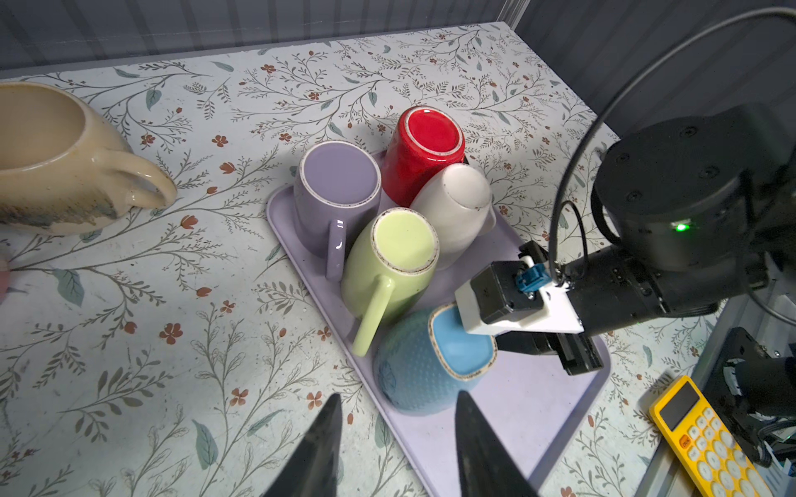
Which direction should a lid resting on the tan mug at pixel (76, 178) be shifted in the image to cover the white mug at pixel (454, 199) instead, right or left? right
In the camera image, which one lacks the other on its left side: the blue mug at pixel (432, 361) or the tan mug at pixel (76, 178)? the tan mug
